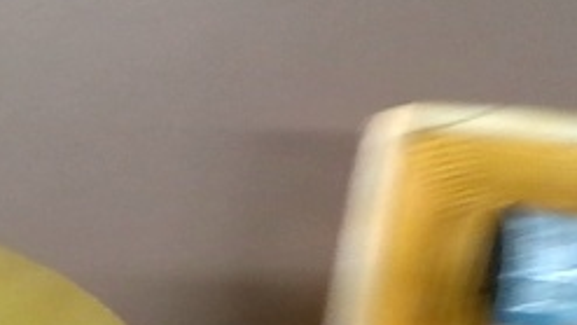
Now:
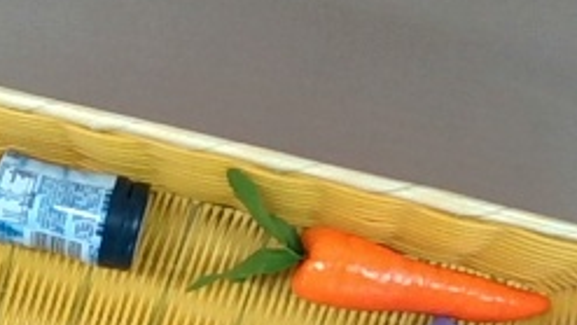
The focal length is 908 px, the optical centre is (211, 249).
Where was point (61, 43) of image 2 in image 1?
[535, 37]
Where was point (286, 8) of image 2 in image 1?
out of view
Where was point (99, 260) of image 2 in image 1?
out of view
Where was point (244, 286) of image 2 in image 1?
out of view
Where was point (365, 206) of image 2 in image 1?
out of view
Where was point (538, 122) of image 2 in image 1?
out of view
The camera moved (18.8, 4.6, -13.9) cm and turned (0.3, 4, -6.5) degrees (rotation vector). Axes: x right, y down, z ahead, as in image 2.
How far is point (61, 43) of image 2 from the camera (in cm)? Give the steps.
In image 1: (535, 37)
Lens distortion: small
With the camera's turn undone = (535, 37) rotated by (-0.3, -4, 6.5) degrees = (486, 80)
Parallax in x = 486 - 61 = 425 px
Pixels from centre = 486 - 211 = 275 px
Depth = (focal length * move right - pixels from centre * move ahead) / parallax = (908 * 18.8 - 275 * (-13.9)) / 425 = (17070.4 - (-3822.5)) / 425 = 20892.9 / 425 = 49.2 cm
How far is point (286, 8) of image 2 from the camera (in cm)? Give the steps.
In image 1: out of view, so can't triangulate
Estimated depth ~ 48.3 cm
